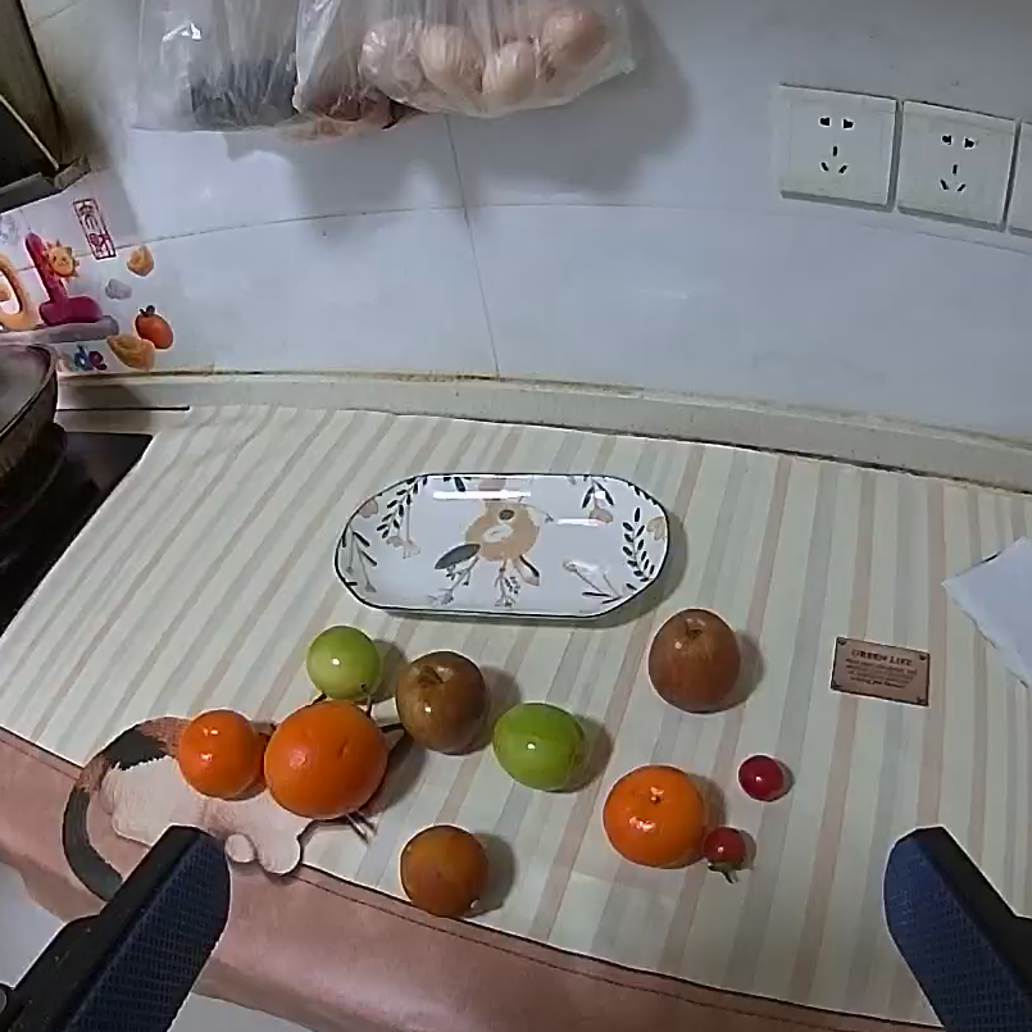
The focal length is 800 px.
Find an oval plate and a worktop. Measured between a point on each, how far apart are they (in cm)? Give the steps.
Oval plate: at (371, 558), depth ≈ 66.2 cm
Worktop: at (883, 558), depth ≈ 61.7 cm
Offset in the image plane ≈ 42.8 cm
Depth offset = 66.2 - 61.7 = 4.5 cm
Straight-line distance = sqrt(offset in the image plane^2 + depth offset^2) = sqrt(42.8^2 + 4.5^2) = 43.0 cm
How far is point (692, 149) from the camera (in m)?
0.526
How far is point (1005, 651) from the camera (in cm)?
53.1
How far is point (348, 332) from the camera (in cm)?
76.9
